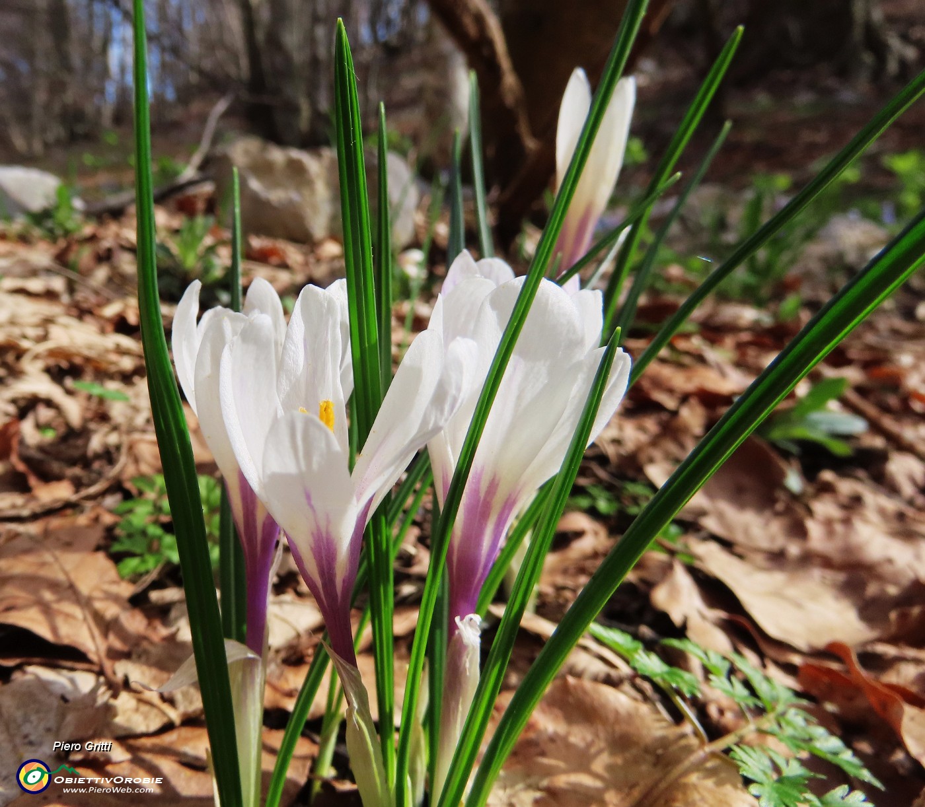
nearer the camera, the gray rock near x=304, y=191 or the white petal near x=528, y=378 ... white petal
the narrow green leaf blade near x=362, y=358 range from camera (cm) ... 14
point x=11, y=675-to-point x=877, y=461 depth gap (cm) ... 23
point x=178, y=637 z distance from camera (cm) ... 23
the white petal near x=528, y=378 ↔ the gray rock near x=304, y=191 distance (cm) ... 75
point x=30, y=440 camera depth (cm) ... 32
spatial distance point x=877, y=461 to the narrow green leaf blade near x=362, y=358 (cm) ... 37
